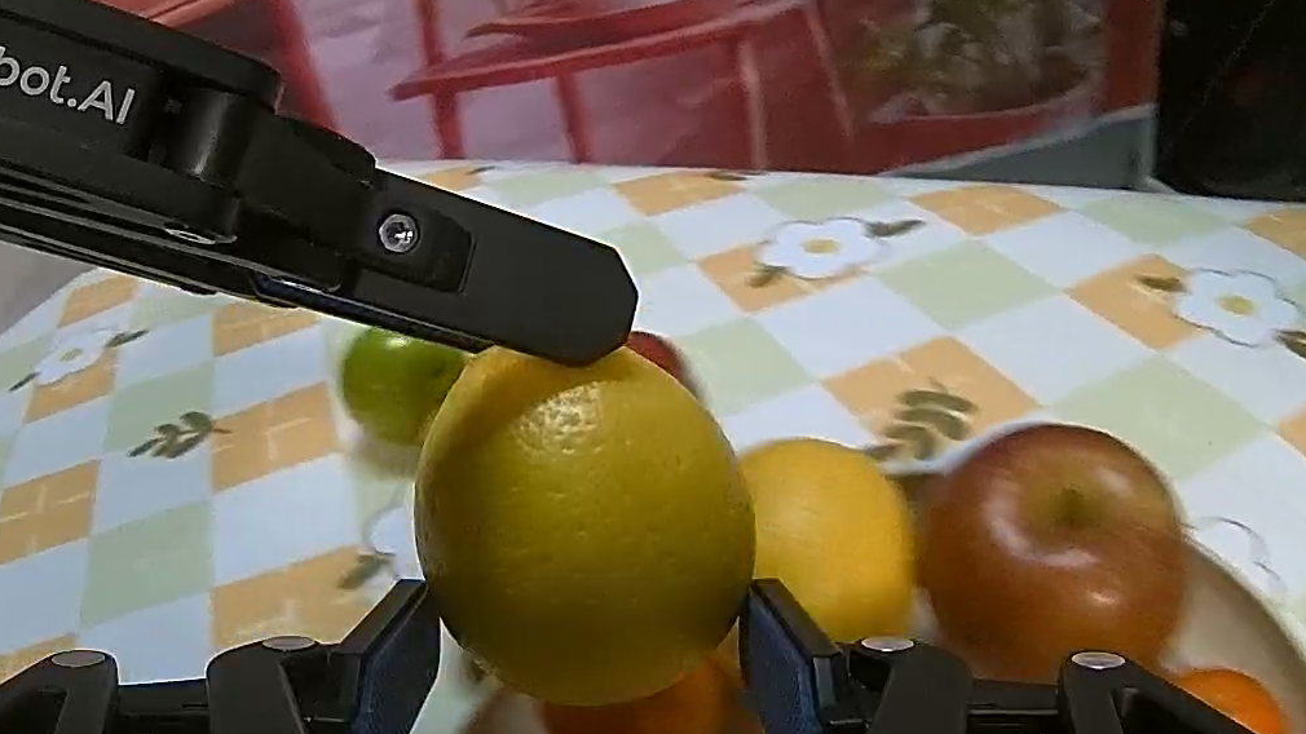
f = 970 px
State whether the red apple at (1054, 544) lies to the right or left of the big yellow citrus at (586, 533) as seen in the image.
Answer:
Right.
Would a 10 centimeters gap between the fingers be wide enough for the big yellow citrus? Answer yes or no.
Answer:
Yes.
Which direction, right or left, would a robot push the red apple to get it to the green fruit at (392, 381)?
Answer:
Left.
